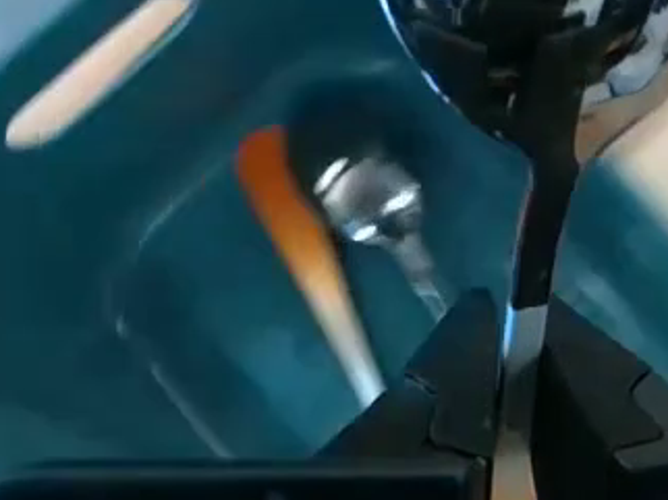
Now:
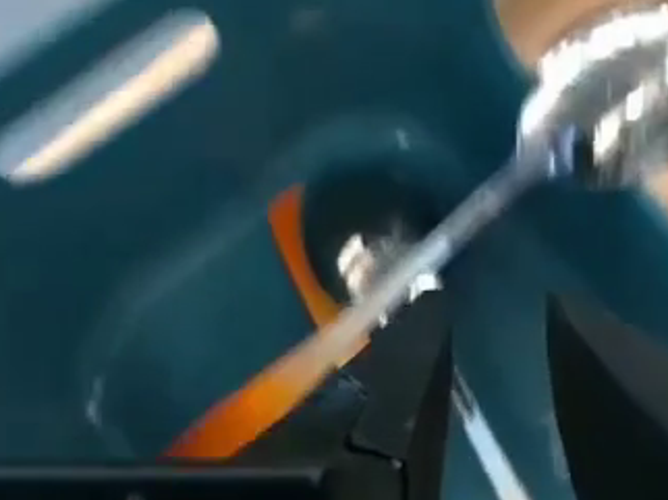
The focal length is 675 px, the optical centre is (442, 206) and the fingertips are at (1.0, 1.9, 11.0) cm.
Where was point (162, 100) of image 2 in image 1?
[149, 59]
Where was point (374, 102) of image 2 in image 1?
[341, 38]
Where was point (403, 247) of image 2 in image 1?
[377, 172]
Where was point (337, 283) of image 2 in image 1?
[318, 200]
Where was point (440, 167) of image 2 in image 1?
[407, 91]
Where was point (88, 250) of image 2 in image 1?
[96, 196]
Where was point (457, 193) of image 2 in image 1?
[425, 120]
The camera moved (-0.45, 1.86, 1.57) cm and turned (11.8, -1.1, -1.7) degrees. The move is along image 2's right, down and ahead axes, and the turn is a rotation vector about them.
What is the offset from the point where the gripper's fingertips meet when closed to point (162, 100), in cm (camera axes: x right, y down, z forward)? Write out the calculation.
Same point in image 1: (149, 59)
Lens distortion: small
Corrected for the turn = (149, 59) rotated by (-11.8, 1.1, 1.7) degrees = (173, 193)
Disparity in y = 193 - 100 = 93 px
Pixels from centre = 193 - 206 = -13 px
Depth = (focal length * move down - pixels from centre * move ahead) / disparity = (675 * 1.86 - (-13) * 1.57) / 93 = (1255.5 - (-20.41)) / 93 = 1275.91 / 93 = 13.7 cm
Right of the camera = (x - centre x) * depth / focal length = (162 - 442) * 13.7 / 675 = -5.7 cm
Down from the camera = (y - centre y) * depth / focal length = (100 - 206) * 13.7 / 675 = -2.2 cm
Offset = (right, down, depth) - fingertips = (-5.7, -2.2, 13.7) - (1.0, 1.9, 11.0) = (-6.7, -4.1, 2.7) cm
Between the fingers? no
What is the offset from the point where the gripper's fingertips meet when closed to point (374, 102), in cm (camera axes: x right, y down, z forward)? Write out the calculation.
Same point in image 1: (341, 38)
Lens distortion: small
Corrected for the turn = (341, 38) rotated by (-11.8, 1.1, 1.7) degrees = (360, 178)
Disparity in y = 178 - 102 = 76 px
Pixels from centre = 178 - 206 = -28 px
Depth = (focal length * move down - pixels from centre * move ahead) / disparity = (675 * 1.86 - (-28) * 1.57) / 76 = (1255.5 - (-43.96)) / 76 = 1299.46 / 76 = 17.1 cm
Right of the camera = (x - centre x) * depth / focal length = (374 - 442) * 17.1 / 675 = -1.7 cm
Down from the camera = (y - centre y) * depth / focal length = (102 - 206) * 17.1 / 675 = -2.6 cm
Offset = (right, down, depth) - fingertips = (-1.7, -2.6, 17.1) - (1.0, 1.9, 11.0) = (-2.7, -4.5, 6.1) cm
Between the fingers? no
